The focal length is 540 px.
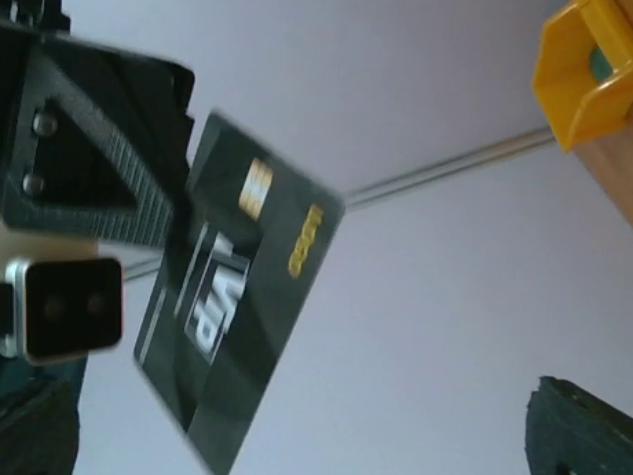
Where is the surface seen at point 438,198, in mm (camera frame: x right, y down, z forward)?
(215, -69, 961)

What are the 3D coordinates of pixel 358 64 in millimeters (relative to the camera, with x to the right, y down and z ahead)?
(64, -268, 826)

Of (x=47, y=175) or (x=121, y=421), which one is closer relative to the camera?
(x=47, y=175)

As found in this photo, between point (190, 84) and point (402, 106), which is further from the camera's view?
point (402, 106)

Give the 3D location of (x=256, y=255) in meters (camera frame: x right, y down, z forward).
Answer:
(-0.014, 0.004, 0.124)

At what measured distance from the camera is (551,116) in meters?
0.754

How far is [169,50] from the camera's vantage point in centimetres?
77.5

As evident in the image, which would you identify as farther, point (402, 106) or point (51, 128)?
point (402, 106)

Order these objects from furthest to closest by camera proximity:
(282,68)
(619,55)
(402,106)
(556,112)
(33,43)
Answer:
(402,106) > (282,68) > (556,112) > (619,55) > (33,43)

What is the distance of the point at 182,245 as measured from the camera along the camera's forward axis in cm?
14.5

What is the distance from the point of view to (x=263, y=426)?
788 millimetres

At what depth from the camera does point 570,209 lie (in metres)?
0.861

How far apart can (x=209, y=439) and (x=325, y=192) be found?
72mm

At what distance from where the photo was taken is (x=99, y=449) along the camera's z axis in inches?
33.53

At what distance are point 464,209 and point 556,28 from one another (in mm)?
346

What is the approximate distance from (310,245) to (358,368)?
71.4 centimetres

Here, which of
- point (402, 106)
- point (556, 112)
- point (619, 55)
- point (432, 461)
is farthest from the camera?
point (402, 106)

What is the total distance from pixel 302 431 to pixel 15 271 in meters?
0.624

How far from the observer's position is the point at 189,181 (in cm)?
14.2

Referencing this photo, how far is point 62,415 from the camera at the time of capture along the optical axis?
0.090 metres

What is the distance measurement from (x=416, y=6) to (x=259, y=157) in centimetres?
73.3

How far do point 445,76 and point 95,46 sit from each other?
763 mm

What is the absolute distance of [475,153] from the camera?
38.28 inches
